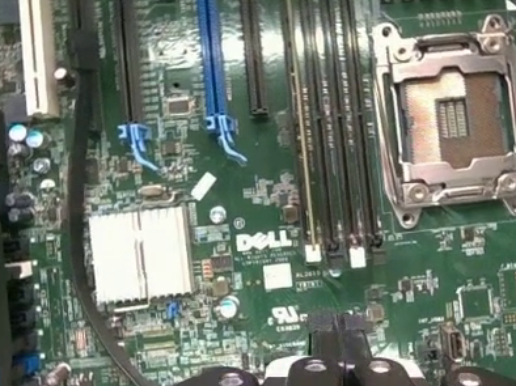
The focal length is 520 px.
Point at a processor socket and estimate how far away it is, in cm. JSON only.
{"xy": [448, 89], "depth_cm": 25.8}
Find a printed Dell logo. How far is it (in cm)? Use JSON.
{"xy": [262, 240], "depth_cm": 25.2}
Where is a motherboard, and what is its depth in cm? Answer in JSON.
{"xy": [341, 122], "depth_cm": 25.3}
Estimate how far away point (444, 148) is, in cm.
25.6
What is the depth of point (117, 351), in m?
0.245
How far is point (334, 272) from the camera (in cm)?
24.5
